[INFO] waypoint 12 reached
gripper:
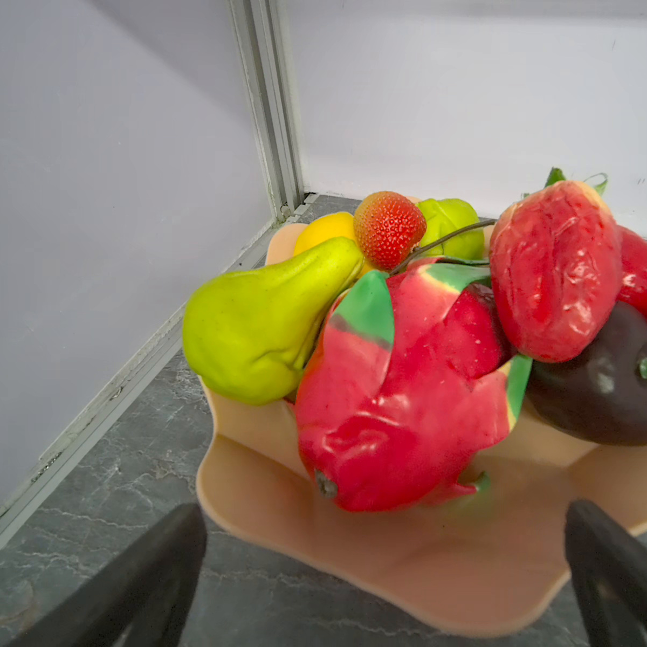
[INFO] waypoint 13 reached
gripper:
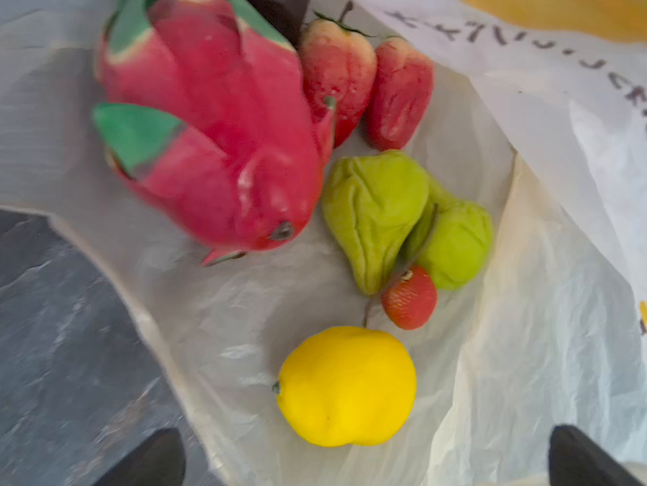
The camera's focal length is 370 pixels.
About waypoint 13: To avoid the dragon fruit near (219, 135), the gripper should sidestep right.
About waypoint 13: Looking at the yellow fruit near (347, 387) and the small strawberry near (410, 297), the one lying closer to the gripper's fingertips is the yellow fruit.
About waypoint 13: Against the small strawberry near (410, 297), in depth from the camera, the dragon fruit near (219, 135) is closer.
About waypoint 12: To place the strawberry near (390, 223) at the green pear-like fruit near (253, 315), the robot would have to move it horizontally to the left in the image.
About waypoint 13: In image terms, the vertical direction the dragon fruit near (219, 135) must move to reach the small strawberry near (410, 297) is down.
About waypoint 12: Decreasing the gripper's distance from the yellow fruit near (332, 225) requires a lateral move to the left.
